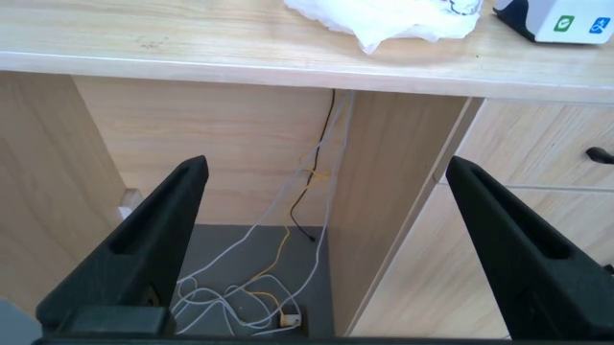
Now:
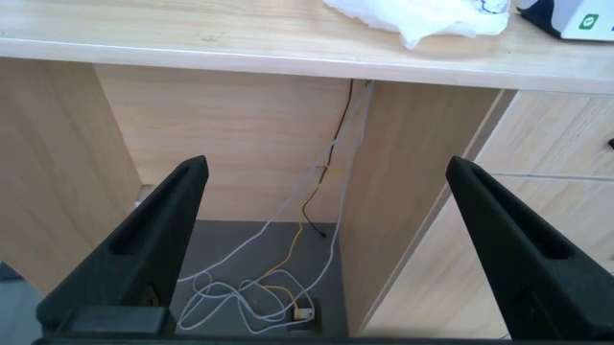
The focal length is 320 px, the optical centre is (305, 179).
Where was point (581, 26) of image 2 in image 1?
[556, 28]
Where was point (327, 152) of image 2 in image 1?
[313, 156]
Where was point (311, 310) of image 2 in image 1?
[297, 317]
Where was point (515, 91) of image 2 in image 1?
[482, 99]
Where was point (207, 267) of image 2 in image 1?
[193, 273]
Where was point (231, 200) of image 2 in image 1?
[217, 204]
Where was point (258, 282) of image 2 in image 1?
[244, 287]
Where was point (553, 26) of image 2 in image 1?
[527, 28]
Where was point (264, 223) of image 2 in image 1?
[250, 227]
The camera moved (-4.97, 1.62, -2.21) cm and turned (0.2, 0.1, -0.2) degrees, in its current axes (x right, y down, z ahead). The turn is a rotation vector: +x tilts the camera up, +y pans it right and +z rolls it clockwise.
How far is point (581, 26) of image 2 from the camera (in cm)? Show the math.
Match in image 1: (556, 28)
Lens distortion: small
Without the rotation = (556, 28) rotated by (-0.2, -0.1, 0.2) degrees = (555, 30)
Shift in x = 555 − 581 = -26 px
Pixels from centre = 555 − 305 = 250 px
Depth = (focal length × move right − pixels from centre × move ahead) ÷ shift = (320 × (-4.97) − 250 × (-2.21)) ÷ (-26) = (-1590.4 − (-552.5)) ÷ (-26) = -1037.9 ÷ (-26) = 39.9 cm
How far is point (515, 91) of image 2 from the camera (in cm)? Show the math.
Match in image 1: (482, 99)
Lens distortion: small
Without the rotation = (482, 99) rotated by (-0.2, -0.1, 0.2) degrees = (481, 101)
Shift in x = 481 − 515 = -34 px
Pixels from centre = 481 − 305 = 176 px
Depth = (focal length × move right − pixels from centre × move ahead) ÷ shift = (320 × (-4.97) − 176 × (-2.21)) ÷ (-34) = (-1590.4 − (-388.96)) ÷ (-34) = -1201.44 ÷ (-34) = 35.3 cm
